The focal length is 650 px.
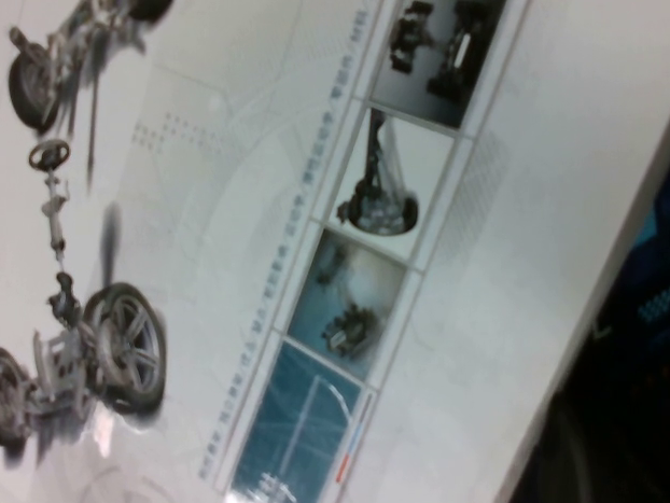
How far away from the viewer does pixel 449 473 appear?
5.02 inches

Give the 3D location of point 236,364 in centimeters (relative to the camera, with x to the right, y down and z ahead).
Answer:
(-2.3, 2.6, 14.9)

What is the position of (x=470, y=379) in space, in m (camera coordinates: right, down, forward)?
(0.026, 0.025, 0.125)

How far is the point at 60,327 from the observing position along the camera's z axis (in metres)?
0.178

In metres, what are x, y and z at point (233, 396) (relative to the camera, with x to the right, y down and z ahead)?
(-0.023, 0.034, 0.150)

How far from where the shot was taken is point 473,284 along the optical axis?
0.410 ft

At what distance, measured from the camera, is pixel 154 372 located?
0.533 ft

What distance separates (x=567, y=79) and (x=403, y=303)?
0.169 feet

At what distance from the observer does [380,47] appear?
0.135 meters

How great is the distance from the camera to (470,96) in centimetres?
12.6

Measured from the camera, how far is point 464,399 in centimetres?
12.6

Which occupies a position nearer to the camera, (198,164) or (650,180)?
(650,180)

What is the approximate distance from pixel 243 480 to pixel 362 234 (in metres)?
0.066

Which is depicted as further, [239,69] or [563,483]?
[239,69]

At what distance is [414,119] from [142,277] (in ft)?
0.264

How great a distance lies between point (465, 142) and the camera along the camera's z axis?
12.6 centimetres

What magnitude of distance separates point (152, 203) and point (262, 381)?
5.5 cm

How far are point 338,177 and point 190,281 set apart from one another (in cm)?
4.8

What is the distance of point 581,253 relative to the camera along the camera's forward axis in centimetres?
11.7

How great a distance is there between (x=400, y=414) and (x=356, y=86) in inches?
2.69
